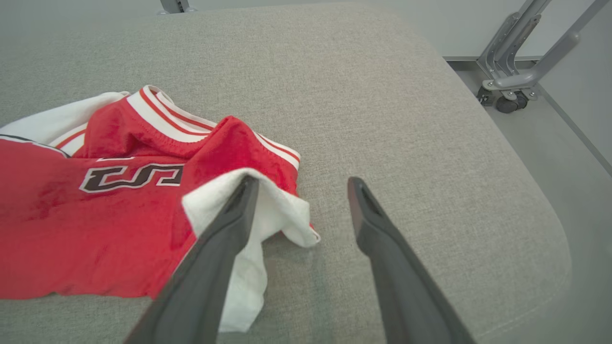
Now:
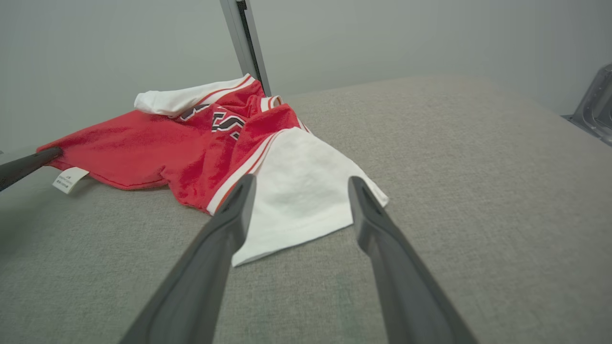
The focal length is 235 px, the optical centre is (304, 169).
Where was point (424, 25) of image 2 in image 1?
out of view
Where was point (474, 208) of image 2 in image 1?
[338, 135]
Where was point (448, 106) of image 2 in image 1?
[349, 40]
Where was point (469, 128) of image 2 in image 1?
[359, 64]
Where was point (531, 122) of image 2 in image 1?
[412, 62]
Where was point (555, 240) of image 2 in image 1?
[388, 159]
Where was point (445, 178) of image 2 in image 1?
[324, 110]
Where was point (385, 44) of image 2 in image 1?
out of view
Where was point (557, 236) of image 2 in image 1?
[391, 157]
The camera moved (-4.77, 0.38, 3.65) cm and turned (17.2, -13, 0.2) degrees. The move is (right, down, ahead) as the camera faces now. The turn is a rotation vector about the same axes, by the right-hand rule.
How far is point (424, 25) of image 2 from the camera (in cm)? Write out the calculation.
Same point in image 1: out of view, so can't triangulate
Depth ≈ 56.7 cm
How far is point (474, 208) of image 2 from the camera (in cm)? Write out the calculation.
Same point in image 1: (338, 135)
Lens distortion: small
Corrected for the turn = (338, 135) rotated by (-17.2, 13, -0.2) degrees = (396, 206)
Shift in x = 396 − 474 = -78 px
Pixels from centre = 396 − 304 = 92 px
Depth = (focal length × move right − pixels from centre × move ahead) ÷ shift = (235 × (-4.77) − 92 × 3.65) ÷ (-78) = (-1120.95 − 335.8) ÷ (-78) = -1456.75 ÷ (-78) = 18.7 cm
